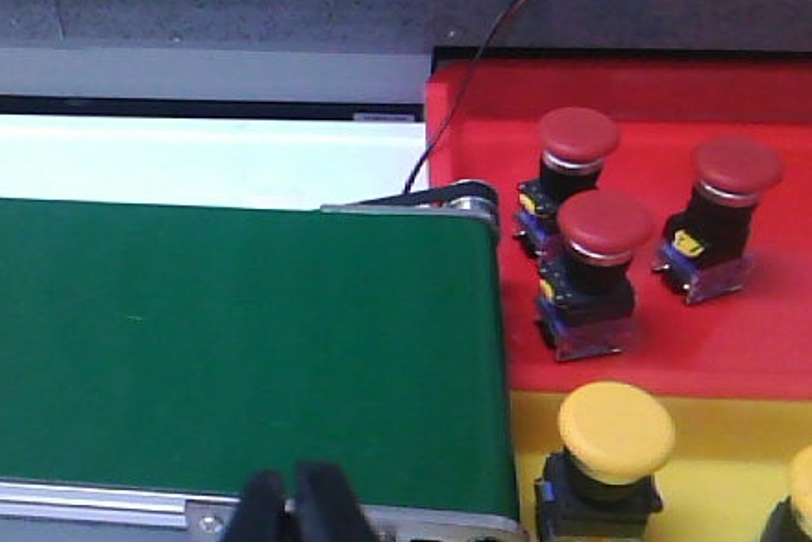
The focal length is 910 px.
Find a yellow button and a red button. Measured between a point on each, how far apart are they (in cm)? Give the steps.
Yellow button: at (616, 428), depth ≈ 30.6 cm
Red button: at (576, 132), depth ≈ 42.3 cm
Offset across the image ≈ 12.2 cm
Depth offset = 42.3 − 30.6 = 11.7 cm
Total distance = √(offset across the image² + depth offset²) = √(12.2² + 11.7²) = 16.9 cm
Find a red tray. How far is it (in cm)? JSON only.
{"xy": [798, 335], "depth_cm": 42.9}
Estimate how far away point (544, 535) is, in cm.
34.5
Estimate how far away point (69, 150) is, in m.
0.56
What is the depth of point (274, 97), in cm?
57.3
